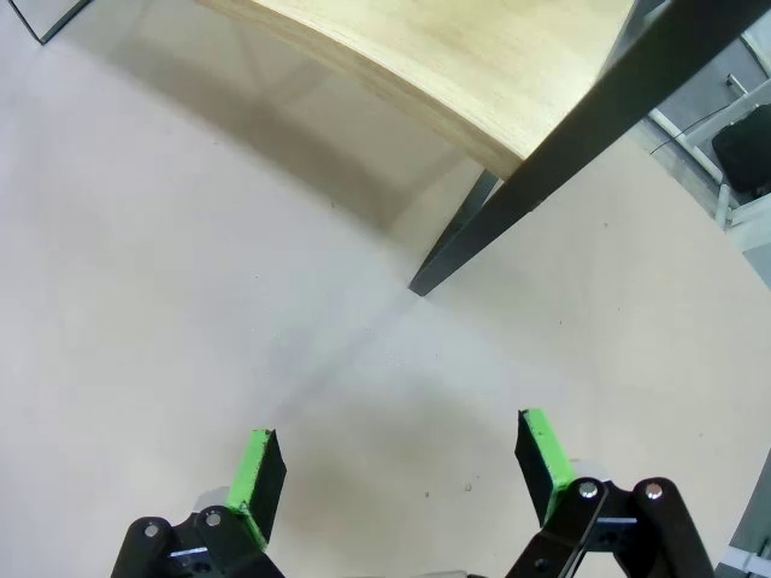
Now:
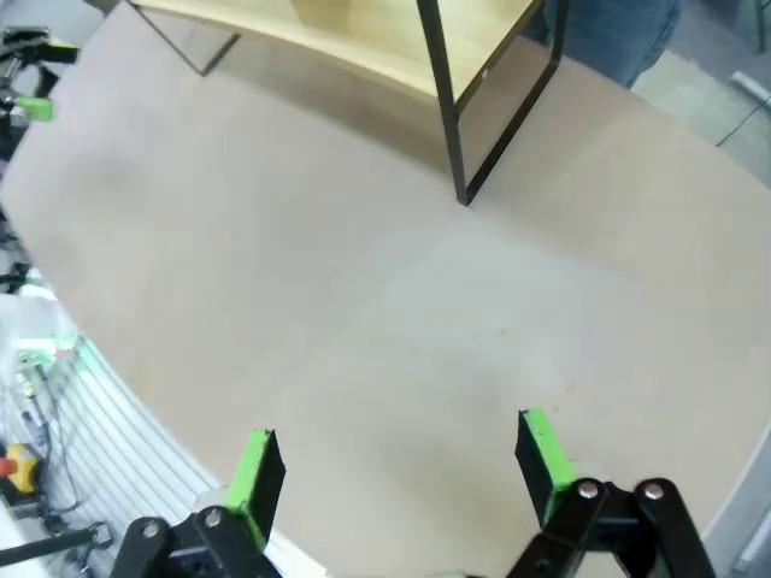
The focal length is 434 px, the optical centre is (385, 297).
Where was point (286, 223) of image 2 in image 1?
[128, 299]
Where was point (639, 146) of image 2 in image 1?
[644, 218]
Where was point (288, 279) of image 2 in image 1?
[134, 397]
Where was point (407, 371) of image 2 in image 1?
[331, 546]
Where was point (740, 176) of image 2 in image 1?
[737, 261]
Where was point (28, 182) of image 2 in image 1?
out of view
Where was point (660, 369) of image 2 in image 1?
hidden
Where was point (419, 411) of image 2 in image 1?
out of view
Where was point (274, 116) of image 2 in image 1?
[124, 112]
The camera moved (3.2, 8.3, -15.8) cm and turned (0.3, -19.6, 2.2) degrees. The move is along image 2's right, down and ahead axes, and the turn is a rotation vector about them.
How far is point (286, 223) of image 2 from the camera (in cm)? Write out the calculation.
In image 1: (128, 299)
Lens distortion: too large to triangulate
Depth by eye: about 43.3 cm
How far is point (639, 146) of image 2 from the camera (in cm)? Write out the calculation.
In image 1: (644, 218)
Lens distortion: too large to triangulate
Depth by eye: about 37.0 cm
